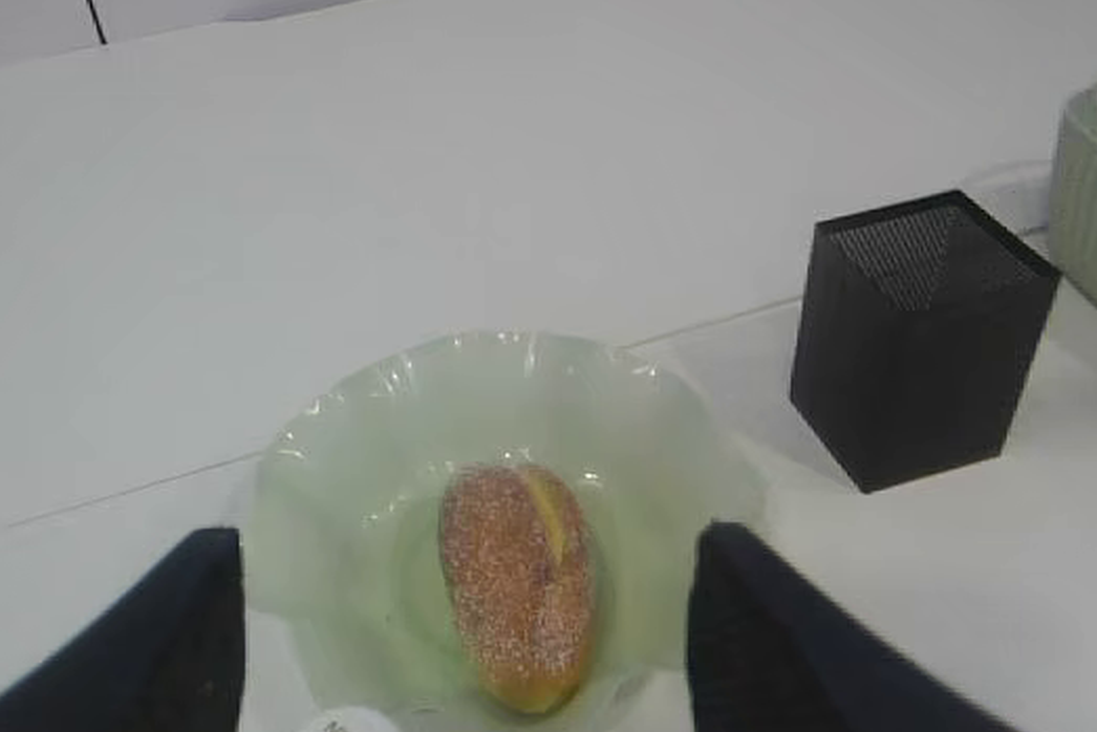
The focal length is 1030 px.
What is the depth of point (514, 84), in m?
0.847
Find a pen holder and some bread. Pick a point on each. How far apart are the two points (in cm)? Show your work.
Pen holder: at (928, 303), depth ≈ 43.4 cm
Bread: at (517, 561), depth ≈ 40.0 cm
Offset in the image plane ≈ 20.1 cm
Depth offset = 43.4 − 40.0 = 3.4 cm
Straight-line distance = √(offset in the image plane² + depth offset²) = √(20.1² + 3.4²) = 20.4 cm
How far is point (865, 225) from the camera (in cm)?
46.4
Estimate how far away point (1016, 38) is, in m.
0.806
